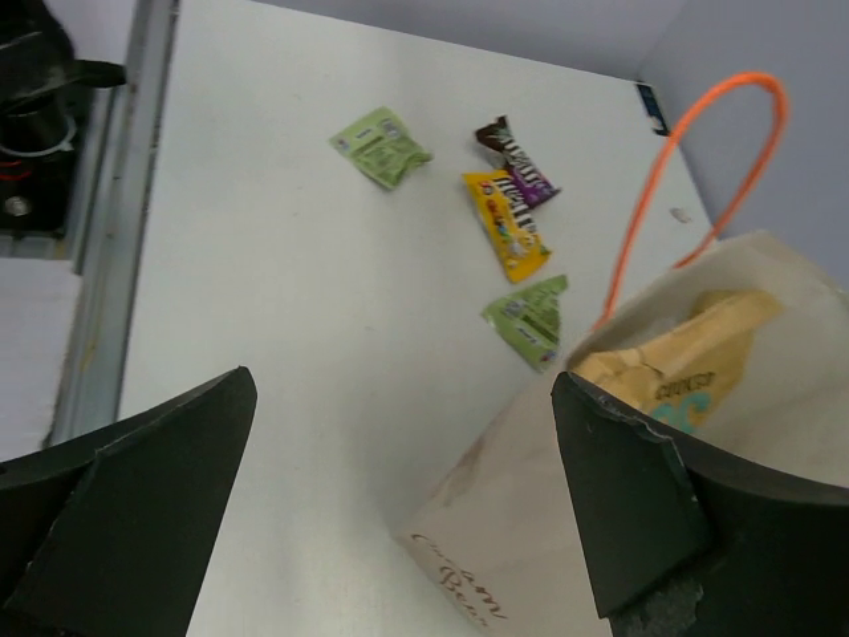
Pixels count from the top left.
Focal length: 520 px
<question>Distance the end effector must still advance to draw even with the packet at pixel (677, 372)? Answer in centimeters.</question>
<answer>7.4 centimeters</answer>
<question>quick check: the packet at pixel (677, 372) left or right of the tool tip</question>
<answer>right</answer>
